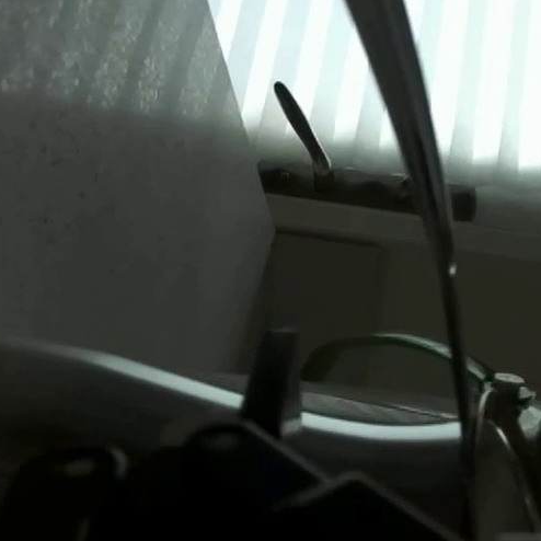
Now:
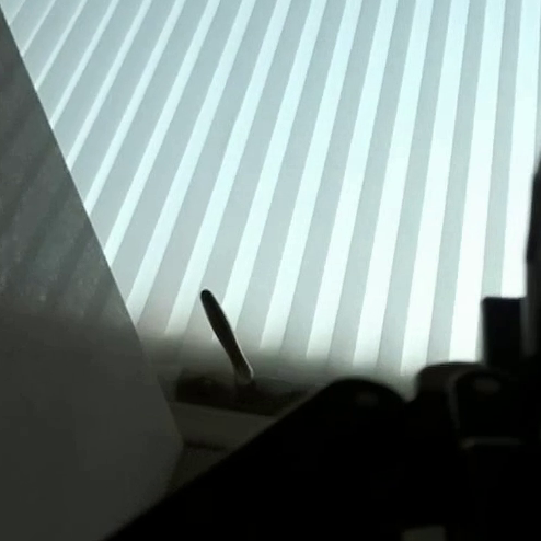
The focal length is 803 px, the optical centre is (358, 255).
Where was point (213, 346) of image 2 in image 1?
[289, 137]
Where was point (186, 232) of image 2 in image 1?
[251, 22]
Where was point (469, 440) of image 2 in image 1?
on the gripper
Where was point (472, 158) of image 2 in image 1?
out of view
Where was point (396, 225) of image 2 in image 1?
[465, 10]
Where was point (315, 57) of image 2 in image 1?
out of view
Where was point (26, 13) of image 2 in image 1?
out of view
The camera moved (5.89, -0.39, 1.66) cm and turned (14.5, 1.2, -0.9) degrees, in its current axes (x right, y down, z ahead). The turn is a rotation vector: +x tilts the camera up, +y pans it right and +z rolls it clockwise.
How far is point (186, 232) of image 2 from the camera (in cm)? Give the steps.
Match in image 1: (251, 22)
Lens distortion: small
Corrected for the turn = (251, 22) rotated by (-14.5, -1.2, 0.9) degrees = (240, 229)
Disparity in x = 240 − 186 = 54 px
Pixels from centre = 240 − 358 = -118 px
Depth = (focal length × move right − pixels from centre × move ahead) / disparity = (803 × 5.89 − (-118) × 1.66) / 54 = (4729.67 − (-195.88)) / 54 = 4925.55 / 54 = 91.2 cm
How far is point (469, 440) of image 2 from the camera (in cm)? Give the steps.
Match in image 1: it moves with the camera, so can't triangulate
Depth ≈ 10.8 cm
